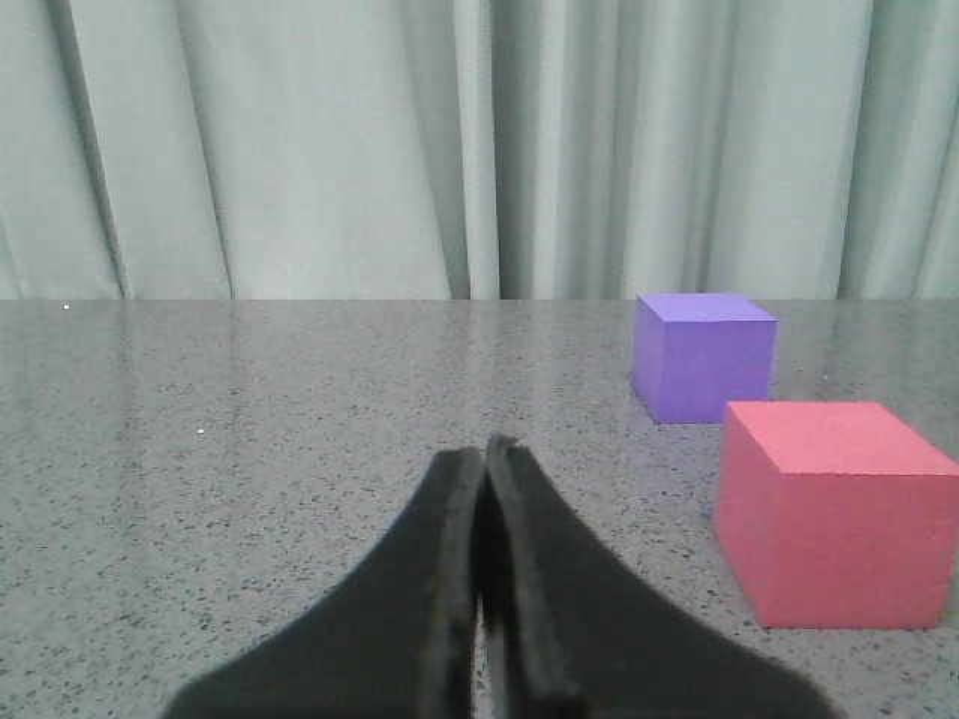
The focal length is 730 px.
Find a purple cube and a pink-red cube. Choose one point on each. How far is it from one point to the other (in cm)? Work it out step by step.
Purple cube: at (703, 355), depth: about 40.0 cm
Pink-red cube: at (835, 511), depth: about 24.0 cm
Gap across the image: about 4.4 cm
Depth gap = 40.0 - 24.0 = 16.0 cm
Straight-line distance = sqrt(gap across the image^2 + depth gap^2) = sqrt(4.4^2 + 16.0^2) = 16.6 cm
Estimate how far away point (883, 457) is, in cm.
24.6
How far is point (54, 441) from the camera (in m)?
0.392
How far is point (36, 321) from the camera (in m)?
0.604
